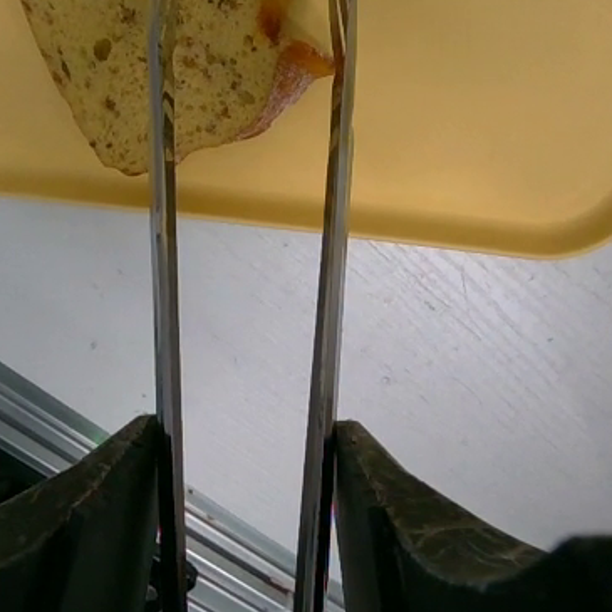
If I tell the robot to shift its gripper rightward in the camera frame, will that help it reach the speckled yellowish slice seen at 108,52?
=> no
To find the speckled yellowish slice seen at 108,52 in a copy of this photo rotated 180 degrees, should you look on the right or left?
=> right
